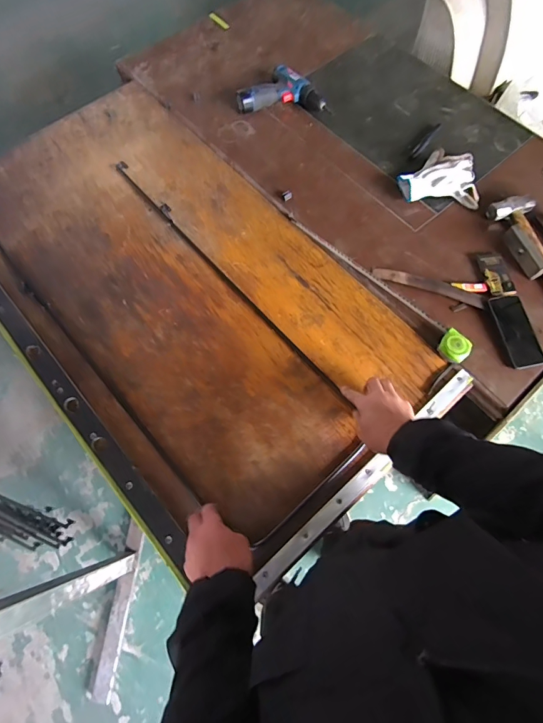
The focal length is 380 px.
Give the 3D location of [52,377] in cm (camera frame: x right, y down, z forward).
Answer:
(-43.2, 3.2, 75.8)

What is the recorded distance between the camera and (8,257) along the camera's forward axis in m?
0.879

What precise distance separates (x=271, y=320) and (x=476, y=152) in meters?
0.718

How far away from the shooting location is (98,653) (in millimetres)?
1237

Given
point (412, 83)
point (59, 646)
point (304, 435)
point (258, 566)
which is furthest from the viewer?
point (59, 646)

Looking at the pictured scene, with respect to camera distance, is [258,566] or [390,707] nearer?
[390,707]

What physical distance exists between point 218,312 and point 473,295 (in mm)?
545

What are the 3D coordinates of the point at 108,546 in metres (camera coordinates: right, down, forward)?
(-0.574, 0.655, 1.346)

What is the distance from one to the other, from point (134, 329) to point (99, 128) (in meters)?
0.604

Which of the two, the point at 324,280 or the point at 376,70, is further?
the point at 376,70

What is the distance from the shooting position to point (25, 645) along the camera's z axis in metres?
1.260

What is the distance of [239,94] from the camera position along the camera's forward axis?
0.992 meters

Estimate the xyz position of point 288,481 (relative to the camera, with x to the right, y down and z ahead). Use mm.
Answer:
(31, 222, 695)

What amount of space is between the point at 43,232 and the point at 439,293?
0.917 meters

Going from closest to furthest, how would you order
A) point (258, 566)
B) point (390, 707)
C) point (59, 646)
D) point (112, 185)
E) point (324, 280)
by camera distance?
1. point (390, 707)
2. point (258, 566)
3. point (324, 280)
4. point (112, 185)
5. point (59, 646)

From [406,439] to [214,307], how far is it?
0.482 metres

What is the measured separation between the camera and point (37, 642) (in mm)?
1251

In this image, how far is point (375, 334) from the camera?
78.4cm

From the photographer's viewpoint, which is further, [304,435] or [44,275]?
[44,275]

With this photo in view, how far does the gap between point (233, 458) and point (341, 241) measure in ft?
1.750

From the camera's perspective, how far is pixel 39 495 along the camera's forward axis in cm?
141.5

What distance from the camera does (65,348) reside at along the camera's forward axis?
2.596ft

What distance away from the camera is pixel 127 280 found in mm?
854
